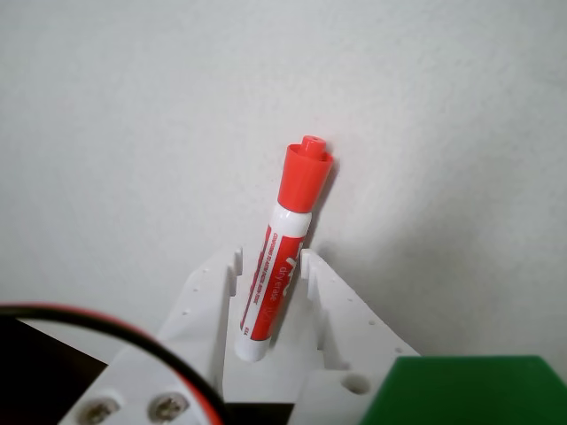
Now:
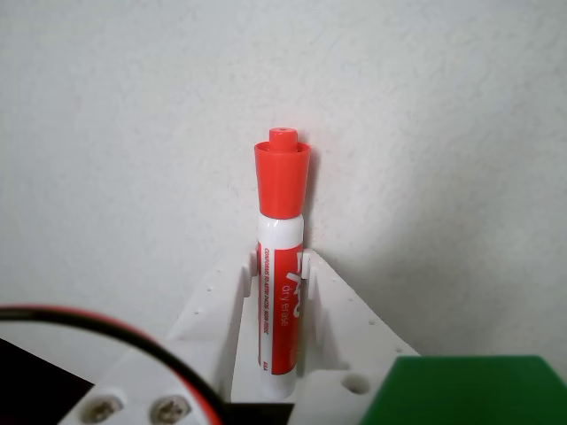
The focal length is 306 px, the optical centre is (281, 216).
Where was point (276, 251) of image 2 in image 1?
[283, 237]
